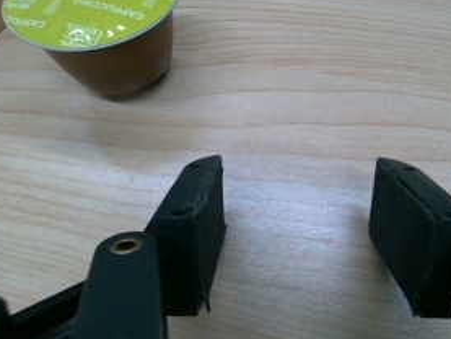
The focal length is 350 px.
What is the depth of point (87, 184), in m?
0.116
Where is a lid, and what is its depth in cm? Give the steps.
Pixel: (67, 15)
Opposite edges: (4, 14), (166, 14)
Size in pixels = 166 − 4 = 162 px
Real size ≈ 4.8 cm
Depth = focal length × real size / size in pixels = 350 × 4.8 / 162 = 10.4 cm
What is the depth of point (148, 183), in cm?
11.6
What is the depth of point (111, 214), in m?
0.110
